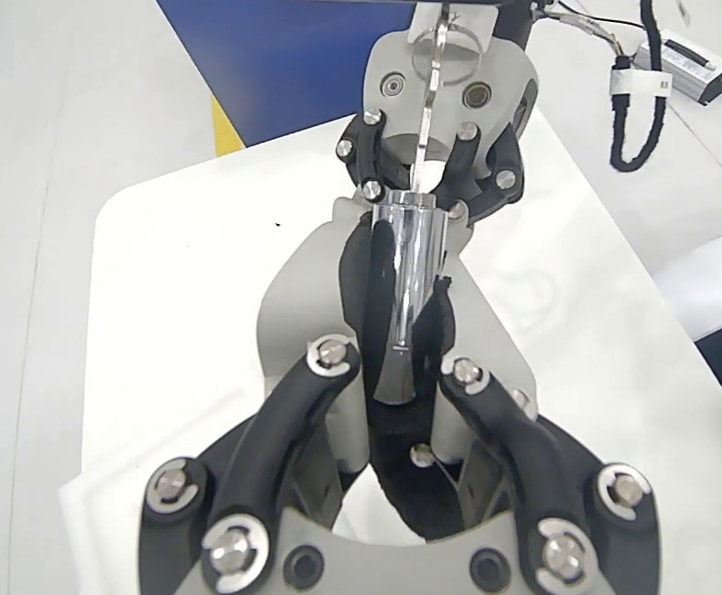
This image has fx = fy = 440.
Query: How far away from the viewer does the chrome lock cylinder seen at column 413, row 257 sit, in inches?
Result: 4.3 inches, roughly.
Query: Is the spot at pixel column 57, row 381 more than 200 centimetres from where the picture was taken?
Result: nope
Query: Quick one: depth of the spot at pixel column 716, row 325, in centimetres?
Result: 62.6 centimetres from the camera.
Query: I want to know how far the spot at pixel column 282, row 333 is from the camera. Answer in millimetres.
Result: Depth: 96 millimetres.
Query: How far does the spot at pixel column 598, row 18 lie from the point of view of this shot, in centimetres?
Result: Maybe 135.3 centimetres.
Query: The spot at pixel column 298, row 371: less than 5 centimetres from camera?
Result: nope
